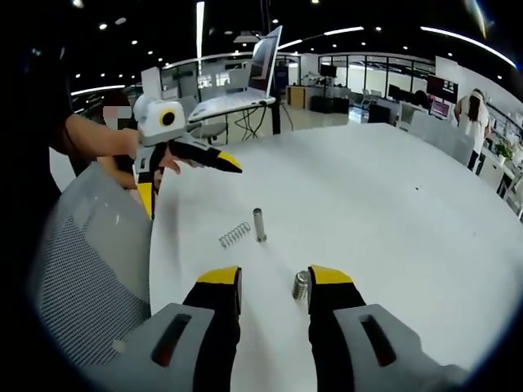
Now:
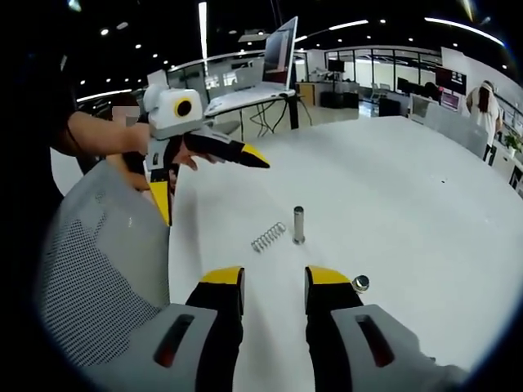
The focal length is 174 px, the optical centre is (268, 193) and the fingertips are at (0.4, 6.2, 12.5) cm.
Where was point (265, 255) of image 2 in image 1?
[230, 250]
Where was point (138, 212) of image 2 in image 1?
[125, 210]
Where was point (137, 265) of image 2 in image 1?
[123, 259]
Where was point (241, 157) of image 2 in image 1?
[217, 162]
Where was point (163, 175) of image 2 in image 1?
[149, 178]
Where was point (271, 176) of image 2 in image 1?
[246, 180]
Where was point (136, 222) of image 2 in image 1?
[122, 219]
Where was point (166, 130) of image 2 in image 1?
[152, 137]
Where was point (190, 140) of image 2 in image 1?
[174, 147]
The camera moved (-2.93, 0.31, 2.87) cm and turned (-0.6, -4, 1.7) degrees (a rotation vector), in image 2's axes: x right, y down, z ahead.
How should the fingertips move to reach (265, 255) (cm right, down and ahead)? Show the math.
Match in image 1: (230, 250)
Lens distortion: too large to triangulate
Estimated depth ~ 21.5 cm
Right of the camera ~ -0.5 cm
Down from the camera ~ 8.0 cm
From the fingertips = (right, down, depth) - fingertips = (-0.5, 8.0, 21.5) - (0.4, 6.2, 12.5) = (-0.9, 1.8, 9.0) cm
Between the fingers? no
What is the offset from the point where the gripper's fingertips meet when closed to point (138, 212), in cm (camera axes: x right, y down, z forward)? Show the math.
Match in image 1: (125, 210)
Lens distortion: too large to triangulate
Estimated depth ~ 22.9 cm
Right of the camera ~ -21.8 cm
Down from the camera ~ 3.3 cm
From the fingertips = (right, down, depth) - fingertips = (-21.8, 3.3, 22.9) - (0.4, 6.2, 12.5) = (-22.2, -2.9, 10.4) cm
Between the fingers? no
